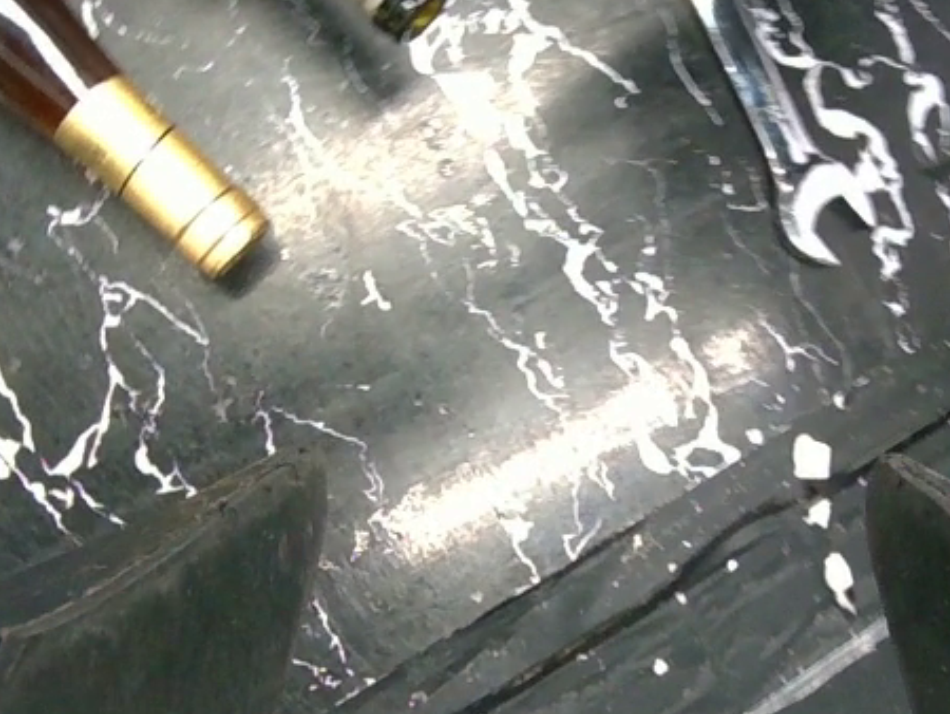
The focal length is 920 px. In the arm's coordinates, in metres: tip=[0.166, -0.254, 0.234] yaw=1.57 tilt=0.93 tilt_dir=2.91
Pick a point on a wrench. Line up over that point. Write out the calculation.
Wrench: pixel (811, 186)
Where the gripper would land: (433, 420)
Offset right in the image: about 0.160 m
Offset up in the image: about 0.100 m
Image right, in the arm's axes = (cos(yaw), sin(yaw)) = (cos(1.57), sin(1.57)) = (0.001, 1.000)
Image up, in the arm's axes = (-sin(yaw), cos(yaw)) = (-1.000, 0.001)
Move = offset right * image right + offset up * image up = 0.160 * (0.001, 1.000) + 0.100 * (-1.000, 0.001) = (-0.100, 0.160) m
Goal = tip + move = (0.166, -0.254) + (-0.100, 0.160) = (0.066, -0.094) m
Length of the move = sqrt((-0.100)^2 + 0.160^2) = 0.189 m
Lined up before moving (within 0.02 m)? 0.189 >= 0.02, so no
